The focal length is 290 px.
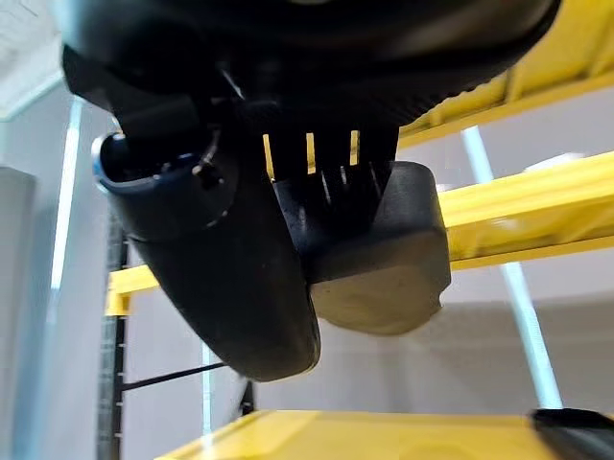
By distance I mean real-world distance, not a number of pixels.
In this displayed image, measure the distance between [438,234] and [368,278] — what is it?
26 millimetres

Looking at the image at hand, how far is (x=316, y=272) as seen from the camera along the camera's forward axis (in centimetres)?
8.8

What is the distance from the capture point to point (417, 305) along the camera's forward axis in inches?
4.65

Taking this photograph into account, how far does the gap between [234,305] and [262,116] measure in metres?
0.04

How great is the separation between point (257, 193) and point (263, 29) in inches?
1.15

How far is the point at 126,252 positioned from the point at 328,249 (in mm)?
681

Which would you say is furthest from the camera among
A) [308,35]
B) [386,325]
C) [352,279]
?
[386,325]

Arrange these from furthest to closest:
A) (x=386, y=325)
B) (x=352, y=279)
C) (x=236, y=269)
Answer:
(x=386, y=325)
(x=352, y=279)
(x=236, y=269)

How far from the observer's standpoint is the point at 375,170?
3.80 inches

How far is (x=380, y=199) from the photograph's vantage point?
9.2 centimetres

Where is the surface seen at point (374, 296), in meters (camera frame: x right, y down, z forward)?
(0.025, 0.021, 0.104)

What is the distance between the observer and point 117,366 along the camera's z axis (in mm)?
589

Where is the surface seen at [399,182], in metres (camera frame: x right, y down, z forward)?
(0.031, -0.018, 0.094)

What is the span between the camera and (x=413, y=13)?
4.2 cm

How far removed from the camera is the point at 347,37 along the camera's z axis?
4.5 centimetres

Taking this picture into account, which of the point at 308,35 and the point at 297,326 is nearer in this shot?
the point at 308,35

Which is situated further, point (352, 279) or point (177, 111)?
point (352, 279)

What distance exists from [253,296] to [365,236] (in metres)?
0.04

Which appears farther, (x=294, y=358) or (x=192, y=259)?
(x=294, y=358)

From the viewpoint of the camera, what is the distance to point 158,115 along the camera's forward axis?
5.3 centimetres

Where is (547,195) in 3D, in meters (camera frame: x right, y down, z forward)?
(0.235, -0.042, 0.278)

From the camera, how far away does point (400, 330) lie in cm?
14.3

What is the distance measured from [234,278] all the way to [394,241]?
49 mm
